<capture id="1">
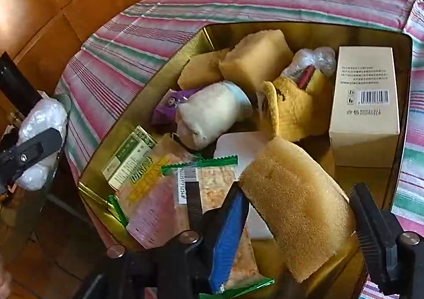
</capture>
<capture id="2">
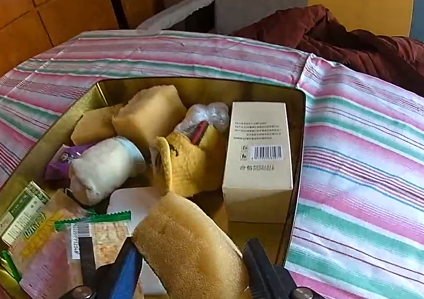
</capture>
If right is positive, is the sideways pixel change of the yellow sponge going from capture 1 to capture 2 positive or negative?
negative
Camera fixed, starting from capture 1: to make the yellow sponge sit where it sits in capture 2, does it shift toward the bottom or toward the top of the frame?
toward the bottom
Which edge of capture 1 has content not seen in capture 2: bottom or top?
bottom
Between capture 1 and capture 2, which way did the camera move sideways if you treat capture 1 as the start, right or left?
right
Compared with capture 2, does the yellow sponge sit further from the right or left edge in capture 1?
left
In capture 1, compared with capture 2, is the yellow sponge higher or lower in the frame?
higher
